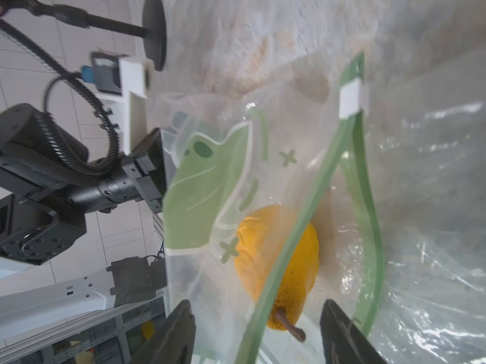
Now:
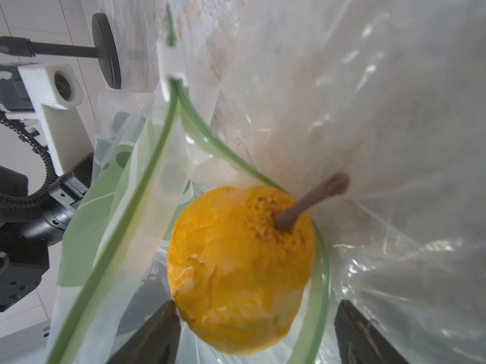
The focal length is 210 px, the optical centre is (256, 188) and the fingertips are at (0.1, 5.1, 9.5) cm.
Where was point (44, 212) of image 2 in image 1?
[100, 181]
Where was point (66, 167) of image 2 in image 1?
[131, 147]
